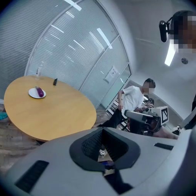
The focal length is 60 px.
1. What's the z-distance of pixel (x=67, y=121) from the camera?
Close to 0.37 m.
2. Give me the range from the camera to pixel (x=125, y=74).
Close to 2.24 m.
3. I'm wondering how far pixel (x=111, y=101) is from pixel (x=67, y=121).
Looks like 2.57 m.
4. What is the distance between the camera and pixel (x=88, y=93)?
Pixel (x=88, y=93) sits about 1.61 m away.
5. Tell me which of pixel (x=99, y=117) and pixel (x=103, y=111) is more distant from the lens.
Pixel (x=103, y=111) is deeper.
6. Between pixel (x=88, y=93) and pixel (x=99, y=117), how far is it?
The distance is about 1.06 m.
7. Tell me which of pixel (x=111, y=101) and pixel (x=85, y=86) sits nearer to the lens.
Pixel (x=85, y=86) is closer to the camera.
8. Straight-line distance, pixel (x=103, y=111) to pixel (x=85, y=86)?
Roughly 1.82 m.
